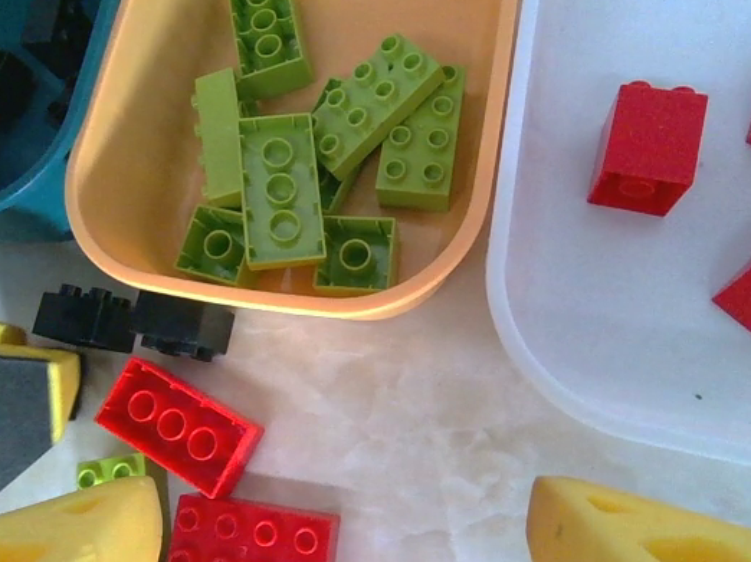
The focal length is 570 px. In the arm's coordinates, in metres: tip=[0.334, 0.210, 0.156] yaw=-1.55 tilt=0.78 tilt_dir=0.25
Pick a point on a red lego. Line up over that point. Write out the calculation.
Red lego: pixel (170, 421)
Where the gripper would land: (420, 483)
Gap right in the picture ≈ -0.101 m
Gap up in the picture ≈ 0.024 m
Picture right, in the arm's axes = (cos(yaw), sin(yaw)) = (cos(-1.55), sin(-1.55)) = (0.021, -1.000)
Picture up, in the arm's axes = (-sin(yaw), cos(yaw)) = (1.000, 0.021)
Move = gap right × picture right + gap up × picture up = -0.101 × (0.021, -1.000) + 0.024 × (1.000, 0.021) = (0.022, 0.102) m
New position = tip + move = (0.334, 0.210) + (0.022, 0.102) = (0.356, 0.312) m
Length of the move = √(0.022² + 0.102²) = 0.104 m
Lined up before the move (within 0.02 m)? 0.104 ≥ 0.02, so no
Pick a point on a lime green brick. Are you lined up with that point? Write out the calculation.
Lime green brick: pixel (400, 76)
Where the gripper would land: (420, 483)
Gap right in the picture ≈ 0.002 m
Gap up in the picture ≈ 0.164 m
Picture right, in the arm's axes = (cos(yaw), sin(yaw)) = (cos(-1.55), sin(-1.55)) = (0.021, -1.000)
Picture up, in the arm's axes = (-sin(yaw), cos(yaw)) = (1.000, 0.021)
Move = gap right × picture right + gap up × picture up = 0.002 × (0.021, -1.000) + 0.164 × (1.000, 0.021) = (0.164, 0.001) m
New position = tip + move = (0.334, 0.210) + (0.164, 0.001) = (0.498, 0.211) m
Length of the move = √(0.164² + 0.001²) = 0.164 m
Lined up (within 0.02 m)? 0.164 ≥ 0.02, so no
